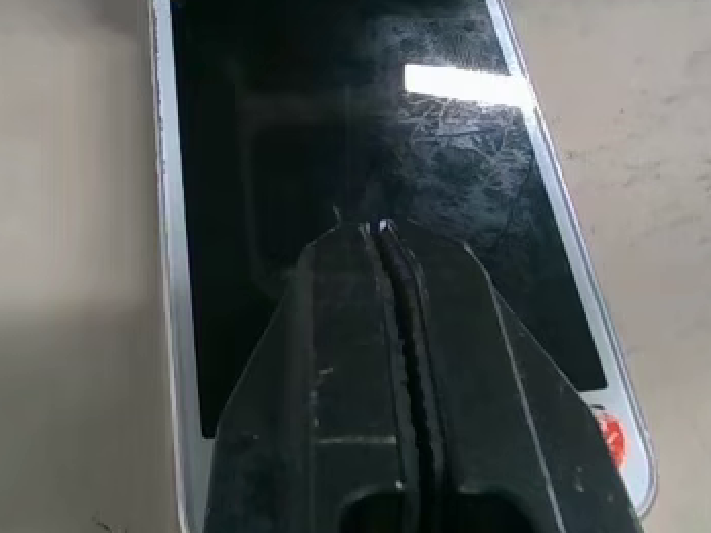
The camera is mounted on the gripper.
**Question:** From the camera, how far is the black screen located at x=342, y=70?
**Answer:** The black screen located at x=342, y=70 has a depth from the camera of 0.117 m.

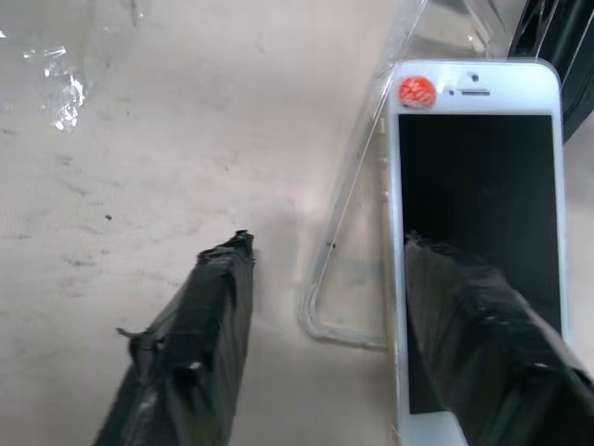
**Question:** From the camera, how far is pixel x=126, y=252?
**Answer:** Pixel x=126, y=252 has a depth from the camera of 0.099 m.

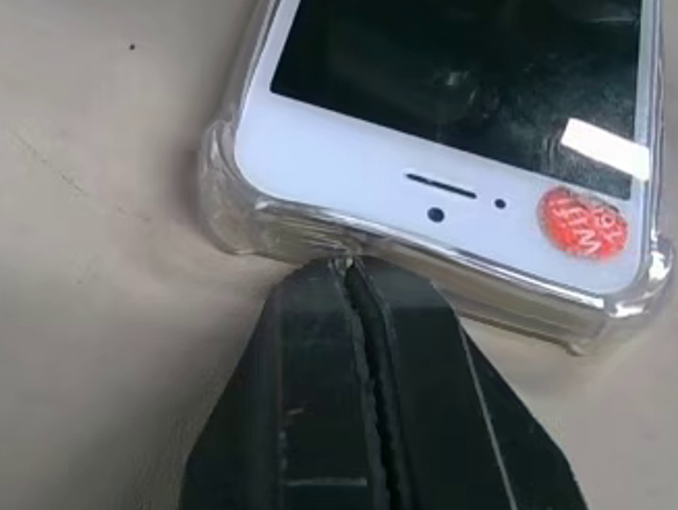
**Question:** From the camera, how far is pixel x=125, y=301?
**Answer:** Pixel x=125, y=301 has a depth from the camera of 0.098 m.

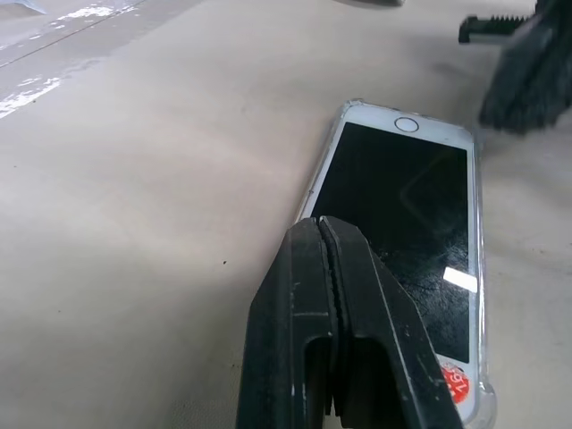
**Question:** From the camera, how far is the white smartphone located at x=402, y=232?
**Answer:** The white smartphone located at x=402, y=232 has a depth from the camera of 0.116 m.

